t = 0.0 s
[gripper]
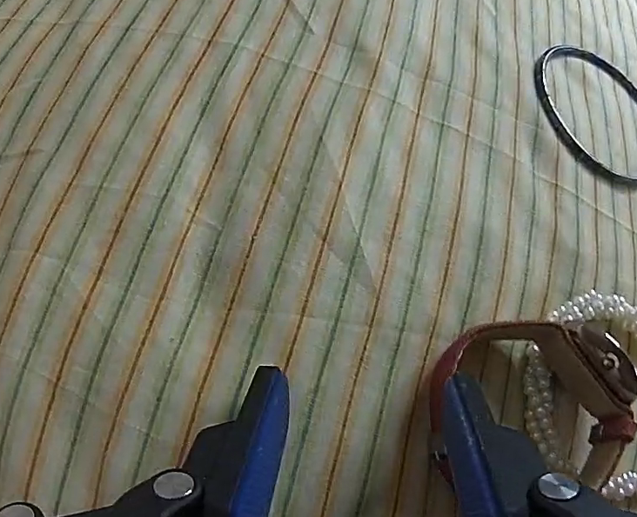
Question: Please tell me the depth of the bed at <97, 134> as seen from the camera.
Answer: 146 mm

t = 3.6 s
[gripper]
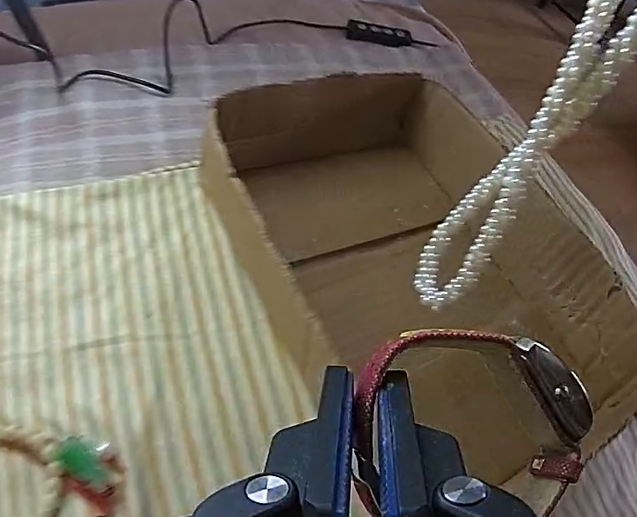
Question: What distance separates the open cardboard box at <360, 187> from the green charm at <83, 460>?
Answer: 240 mm

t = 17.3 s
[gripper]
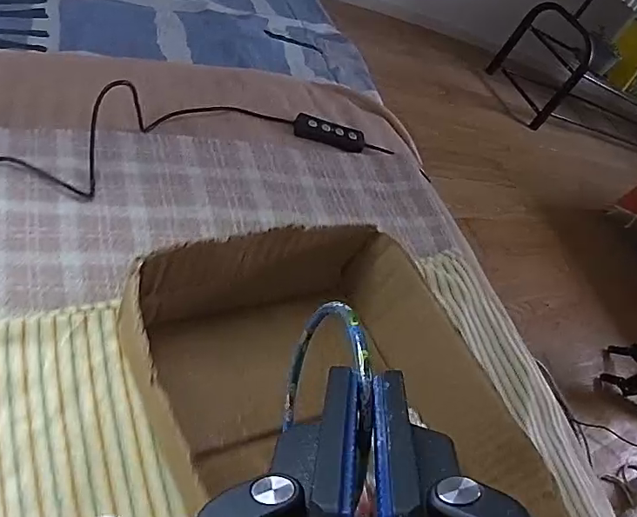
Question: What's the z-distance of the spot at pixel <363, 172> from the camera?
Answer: 477 mm

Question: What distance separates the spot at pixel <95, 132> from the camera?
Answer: 372 mm

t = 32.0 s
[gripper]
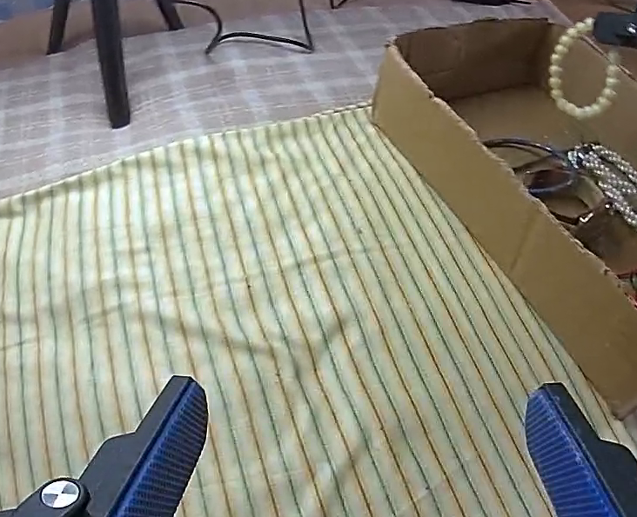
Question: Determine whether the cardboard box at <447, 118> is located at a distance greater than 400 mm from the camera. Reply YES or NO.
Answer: NO

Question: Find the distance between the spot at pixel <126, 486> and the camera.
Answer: 79 mm

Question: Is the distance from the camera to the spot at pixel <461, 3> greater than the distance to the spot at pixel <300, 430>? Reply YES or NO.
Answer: YES

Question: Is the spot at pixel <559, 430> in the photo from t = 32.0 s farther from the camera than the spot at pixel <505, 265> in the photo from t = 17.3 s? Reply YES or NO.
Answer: NO

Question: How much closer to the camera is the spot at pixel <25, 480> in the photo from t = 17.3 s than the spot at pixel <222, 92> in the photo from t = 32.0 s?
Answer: 154 mm

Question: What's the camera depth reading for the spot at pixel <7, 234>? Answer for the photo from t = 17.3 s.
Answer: 291 mm

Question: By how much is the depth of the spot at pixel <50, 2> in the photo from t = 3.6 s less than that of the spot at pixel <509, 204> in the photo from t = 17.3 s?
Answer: 800 mm

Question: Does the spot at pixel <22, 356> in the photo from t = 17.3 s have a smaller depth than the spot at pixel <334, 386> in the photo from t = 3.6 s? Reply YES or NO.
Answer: NO

